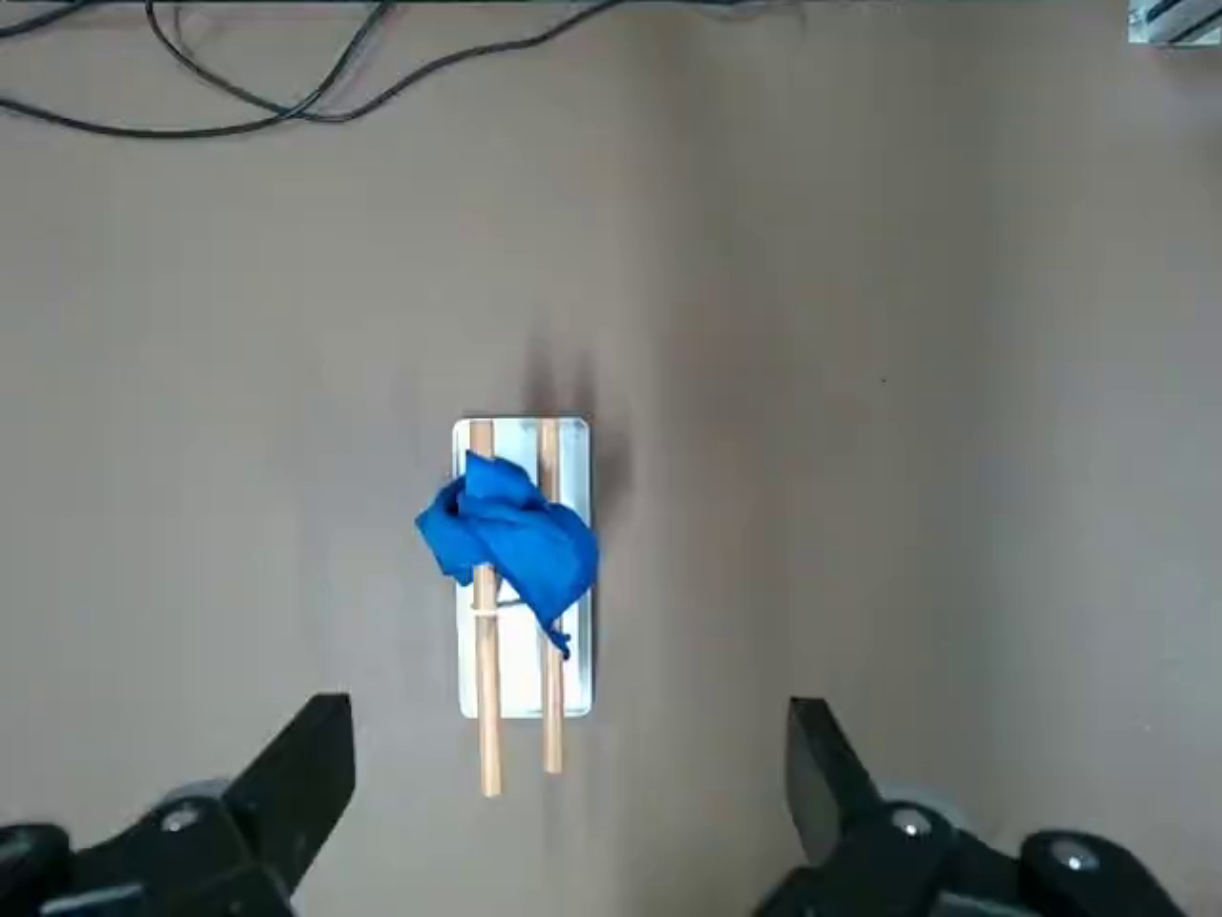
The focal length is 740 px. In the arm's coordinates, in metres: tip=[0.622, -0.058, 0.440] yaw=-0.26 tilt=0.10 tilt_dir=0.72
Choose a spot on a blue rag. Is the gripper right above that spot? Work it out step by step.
Blue rag: pixel (489, 516)
Spot straight below the gripper: (581, 525)
Offset right in the picture ≈ -0.055 m
Offset up in the picture ≈ 0.009 m
Picture right, in the arm's axes = (cos(yaw), sin(yaw)) = (cos(-0.26), sin(-0.26)) = (0.966, -0.257)
Picture up, in the arm's axes = (-sin(yaw), cos(yaw)) = (0.257, 0.966)
Move = offset right × picture right + offset up × picture up = -0.055 × (0.966, -0.257) + 0.009 × (0.257, 0.966) = (-0.051, 0.023) m
New position = tip + move = (0.622, -0.058) + (-0.051, 0.023) = (0.571, -0.035) m
Length of the move = √((-0.051)² + 0.023²) = 0.056 m
Lined up (within 0.02 m)? 0.056 ≥ 0.02, so no
